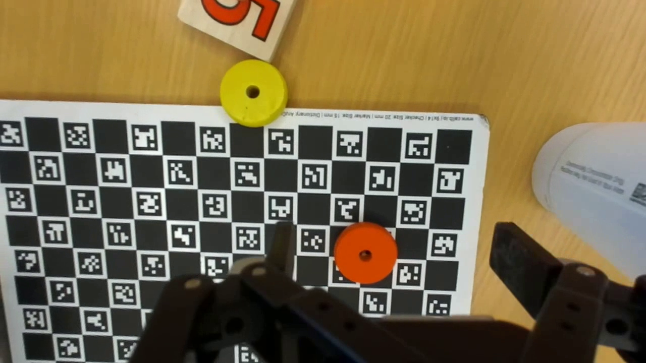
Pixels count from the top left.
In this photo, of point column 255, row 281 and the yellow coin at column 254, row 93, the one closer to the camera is point column 255, row 281.
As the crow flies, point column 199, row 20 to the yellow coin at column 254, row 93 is 4.6 centimeters.
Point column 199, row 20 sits 19.6 centimeters from the camera.
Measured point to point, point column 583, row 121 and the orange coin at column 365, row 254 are 15.0 centimeters apart.
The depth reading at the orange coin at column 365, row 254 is 22.6 centimeters.
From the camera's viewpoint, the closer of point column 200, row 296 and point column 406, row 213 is point column 200, row 296.
